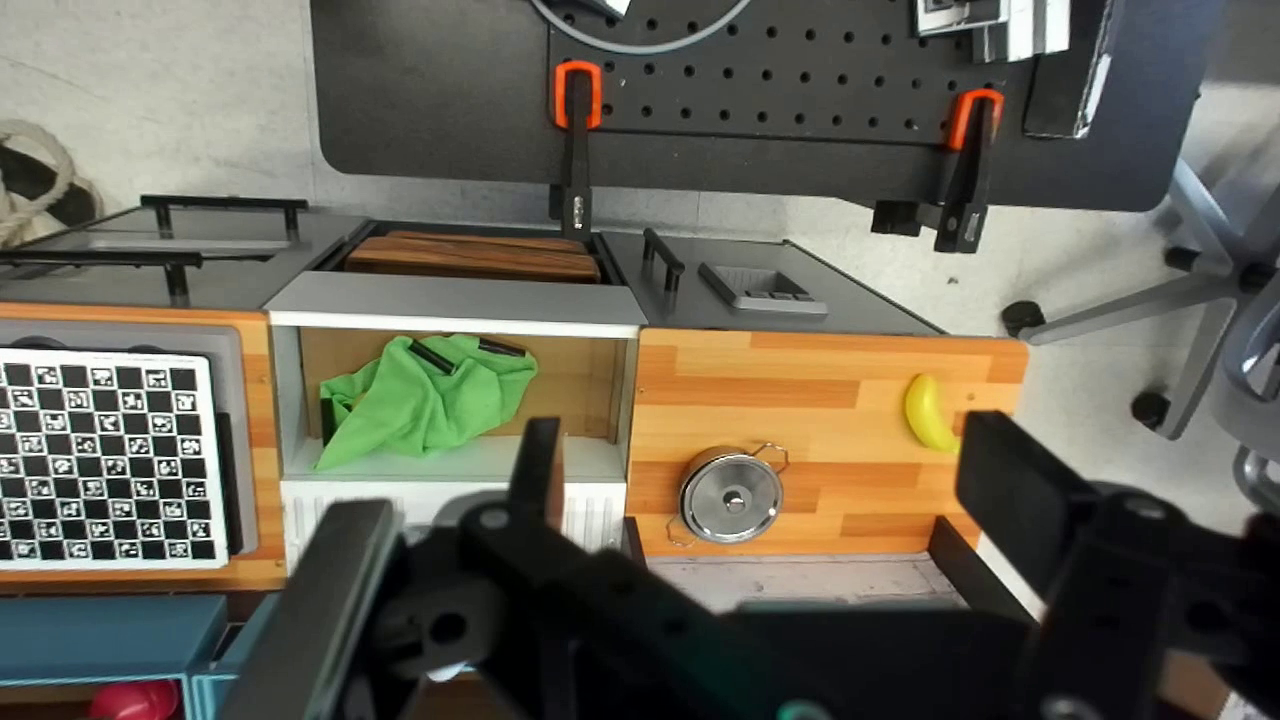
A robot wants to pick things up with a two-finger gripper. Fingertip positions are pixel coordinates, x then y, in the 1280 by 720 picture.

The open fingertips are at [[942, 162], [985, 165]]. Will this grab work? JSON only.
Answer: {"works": true}

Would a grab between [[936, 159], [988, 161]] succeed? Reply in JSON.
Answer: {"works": true}

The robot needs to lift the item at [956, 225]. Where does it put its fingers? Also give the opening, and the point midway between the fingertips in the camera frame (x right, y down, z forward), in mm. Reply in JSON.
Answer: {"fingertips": [[926, 178], [994, 173]], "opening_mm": 54, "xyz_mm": [237, -135, 541]}

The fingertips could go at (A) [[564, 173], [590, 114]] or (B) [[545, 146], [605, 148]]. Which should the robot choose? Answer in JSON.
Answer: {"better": "B", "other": "too_narrow"}

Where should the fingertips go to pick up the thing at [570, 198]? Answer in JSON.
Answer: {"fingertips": [[547, 152], [603, 153]]}

